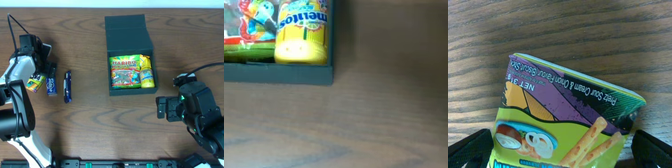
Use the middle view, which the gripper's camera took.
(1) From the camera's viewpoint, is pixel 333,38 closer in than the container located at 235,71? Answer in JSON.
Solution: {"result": false}
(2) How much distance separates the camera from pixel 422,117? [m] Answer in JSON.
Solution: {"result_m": 0.336}
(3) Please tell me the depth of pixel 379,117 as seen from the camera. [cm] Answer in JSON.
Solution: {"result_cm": 33.5}
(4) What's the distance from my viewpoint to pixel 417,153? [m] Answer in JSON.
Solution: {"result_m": 0.327}
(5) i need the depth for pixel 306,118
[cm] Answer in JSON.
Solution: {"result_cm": 33.2}
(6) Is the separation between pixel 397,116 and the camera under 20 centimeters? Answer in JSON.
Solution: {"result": false}
